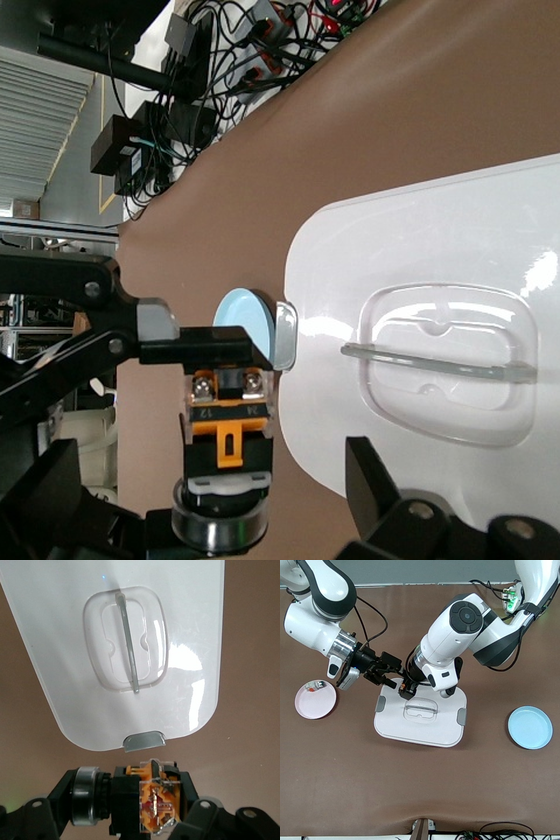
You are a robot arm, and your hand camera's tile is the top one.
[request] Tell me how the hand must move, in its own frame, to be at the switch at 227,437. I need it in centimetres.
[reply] 0.6 cm to the right, 0.7 cm up, 0.8 cm back
